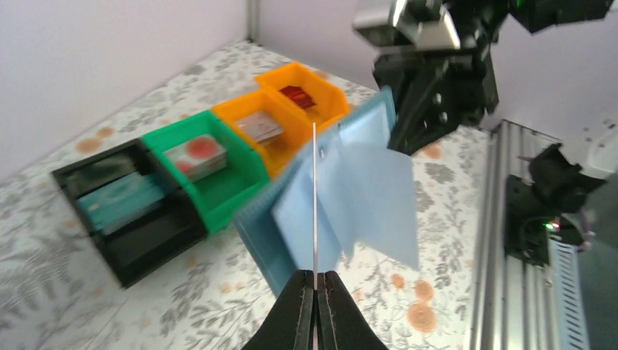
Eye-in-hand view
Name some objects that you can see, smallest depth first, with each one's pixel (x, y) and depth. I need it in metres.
- black plastic bin: [133, 251], 0.437 m
- teal box: [118, 203], 0.455 m
- green plastic bin: [216, 197], 0.516 m
- red and white box: [202, 156], 0.518 m
- orange plastic bin: [275, 154], 0.597 m
- orange plastic bin: [332, 105], 0.661 m
- dark red packet: [296, 94], 0.687 m

